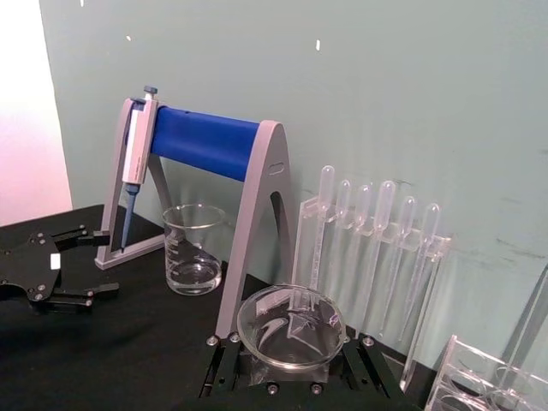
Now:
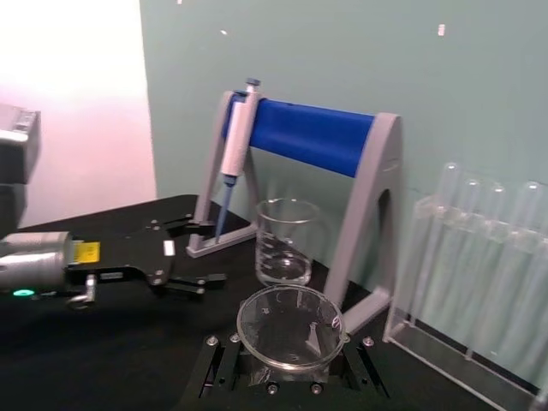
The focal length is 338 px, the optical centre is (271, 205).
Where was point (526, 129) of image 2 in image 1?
[388, 135]
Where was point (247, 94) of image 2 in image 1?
[145, 102]
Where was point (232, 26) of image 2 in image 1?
[135, 29]
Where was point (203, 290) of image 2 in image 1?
[90, 302]
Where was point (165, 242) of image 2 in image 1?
[52, 256]
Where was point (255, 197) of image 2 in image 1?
[167, 205]
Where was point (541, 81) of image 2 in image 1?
[395, 94]
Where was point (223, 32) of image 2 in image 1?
[128, 38]
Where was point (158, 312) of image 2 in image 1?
[55, 329]
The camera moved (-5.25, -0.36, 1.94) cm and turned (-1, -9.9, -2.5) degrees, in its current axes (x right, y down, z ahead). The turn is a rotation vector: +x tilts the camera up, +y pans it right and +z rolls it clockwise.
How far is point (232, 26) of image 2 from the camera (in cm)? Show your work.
In image 1: (135, 29)
Lens distortion: small
With the camera's turn undone = (135, 29) rotated by (1, 9.9, 2.5) degrees = (206, 26)
Parallax in x = 206 - 232 = -26 px
Pixels from centre = 206 - 271 = -65 px
Depth = (focal length * move right - pixels from centre * move ahead) / parallax = (338 * (-5.25) - (-65) * 1.94) / (-26) = (-1774.5 - (-126.1)) / (-26) = -1648.4 / (-26) = 63.4 cm
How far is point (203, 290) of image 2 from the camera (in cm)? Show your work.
In image 1: (90, 302)
Lens distortion: small
With the camera's turn undone = (90, 302) rotated by (1, 9.9, 2.5) degrees = (157, 283)
Parallax in x = 157 - 203 = -46 px
Pixels from centre = 157 - 271 = -114 px
Depth = (focal length * move right - pixels from centre * move ahead) / parallax = (338 * (-5.25) - (-114) * 1.94) / (-46) = (-1774.5 - (-221.16)) / (-46) = -1553.34 / (-46) = 33.8 cm
